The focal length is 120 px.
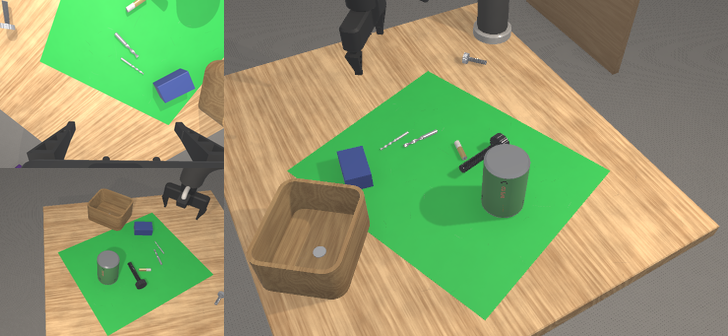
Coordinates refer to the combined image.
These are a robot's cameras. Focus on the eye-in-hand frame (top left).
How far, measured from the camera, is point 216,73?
0.256 m

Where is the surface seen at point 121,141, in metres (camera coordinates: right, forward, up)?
(0.027, 0.357, -0.171)

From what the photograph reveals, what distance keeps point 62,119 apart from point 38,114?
0.066 metres

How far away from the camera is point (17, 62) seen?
28.8 cm

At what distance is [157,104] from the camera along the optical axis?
0.317 m

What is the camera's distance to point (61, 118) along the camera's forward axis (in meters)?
0.336

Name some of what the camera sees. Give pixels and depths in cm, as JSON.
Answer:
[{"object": "battery", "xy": [134, 5], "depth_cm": 23.9}, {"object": "bolt", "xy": [6, 17], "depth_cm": 24.6}, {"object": "block", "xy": [174, 85], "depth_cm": 26.3}]

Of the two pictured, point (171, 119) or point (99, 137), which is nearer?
point (171, 119)

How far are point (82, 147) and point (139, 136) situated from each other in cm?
17.7

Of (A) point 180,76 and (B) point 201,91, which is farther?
(B) point 201,91

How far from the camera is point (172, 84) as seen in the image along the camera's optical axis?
0.862 feet

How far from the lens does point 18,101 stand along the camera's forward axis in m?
0.321

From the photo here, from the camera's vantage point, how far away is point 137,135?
35.0cm

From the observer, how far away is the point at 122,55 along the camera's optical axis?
279mm

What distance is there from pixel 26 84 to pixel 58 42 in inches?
5.46

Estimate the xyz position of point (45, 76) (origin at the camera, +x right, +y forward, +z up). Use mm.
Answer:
(-167, 299, 18)

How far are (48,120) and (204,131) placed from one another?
0.447 meters
